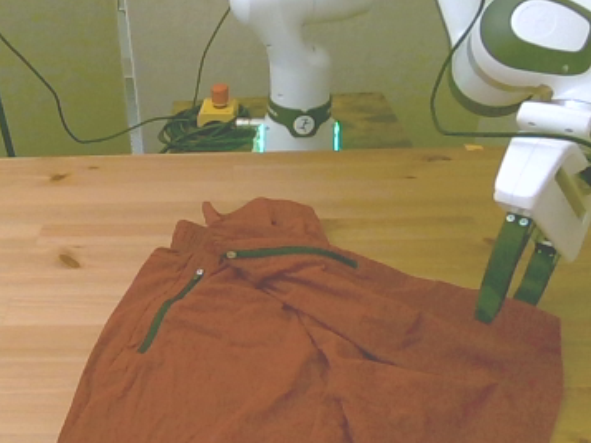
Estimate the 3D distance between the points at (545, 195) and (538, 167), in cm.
3.0
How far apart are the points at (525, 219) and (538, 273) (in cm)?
10.8
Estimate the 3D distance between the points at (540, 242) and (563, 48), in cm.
19.9
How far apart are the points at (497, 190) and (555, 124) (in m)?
0.08
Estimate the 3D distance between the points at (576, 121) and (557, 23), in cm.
10.5
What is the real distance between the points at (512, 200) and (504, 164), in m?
0.03
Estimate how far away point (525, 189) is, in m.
0.55
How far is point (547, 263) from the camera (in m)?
0.65
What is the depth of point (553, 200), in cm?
58.4
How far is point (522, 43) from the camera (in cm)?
60.5
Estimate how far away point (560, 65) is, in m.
0.60
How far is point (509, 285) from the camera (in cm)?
58.5
